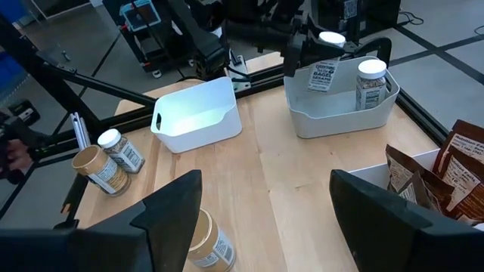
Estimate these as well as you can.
Edge to edge, how wide is the white-lidded spice jar @ (113, 142) in cm? Answer in a sentence.
The span of the white-lidded spice jar @ (113, 142) from edge to edge is 4.8 centimeters.

In the real world, how long is the white-lidded spice jar @ (113, 142) in cm? Answer in a sentence.
End to end, the white-lidded spice jar @ (113, 142) spans about 11.0 centimeters.

Estimate the distance from the camera to the white-lidded spice jar @ (113, 142). (in cm) Answer in a sentence.
The white-lidded spice jar @ (113, 142) sits 50.1 centimeters from the camera.

